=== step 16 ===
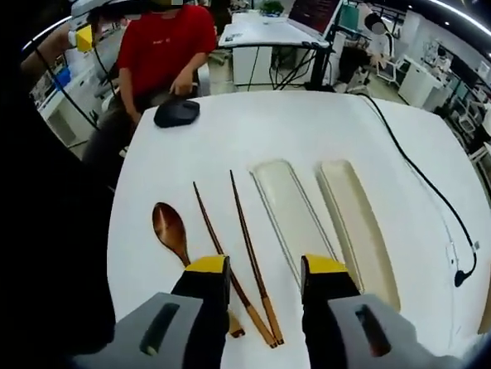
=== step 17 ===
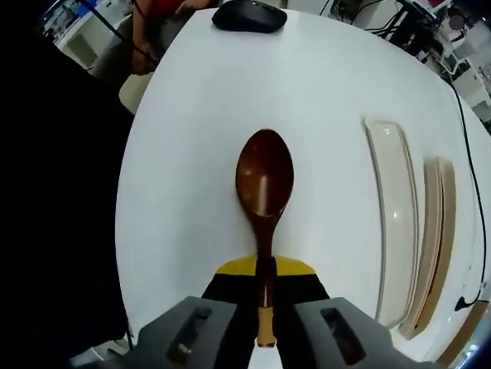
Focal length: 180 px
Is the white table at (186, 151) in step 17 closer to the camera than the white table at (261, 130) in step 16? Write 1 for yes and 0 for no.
1
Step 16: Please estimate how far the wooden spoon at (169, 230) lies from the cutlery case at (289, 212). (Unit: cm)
14.9 centimetres
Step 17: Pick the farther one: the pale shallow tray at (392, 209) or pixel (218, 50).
pixel (218, 50)
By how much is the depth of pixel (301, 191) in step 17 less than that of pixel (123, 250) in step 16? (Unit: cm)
5.9 centimetres
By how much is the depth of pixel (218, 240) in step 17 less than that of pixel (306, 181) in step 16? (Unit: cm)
10.6 centimetres
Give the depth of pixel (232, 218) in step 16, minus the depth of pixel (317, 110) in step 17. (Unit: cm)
7.2 centimetres
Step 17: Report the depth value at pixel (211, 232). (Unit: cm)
13.0 centimetres
